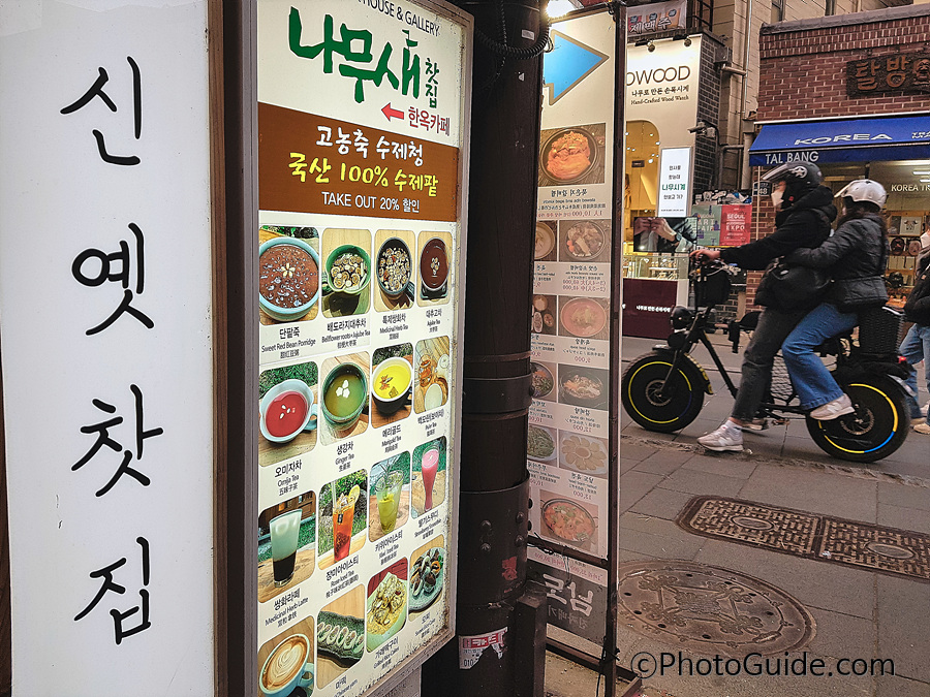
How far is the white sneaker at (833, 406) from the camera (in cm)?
408.2
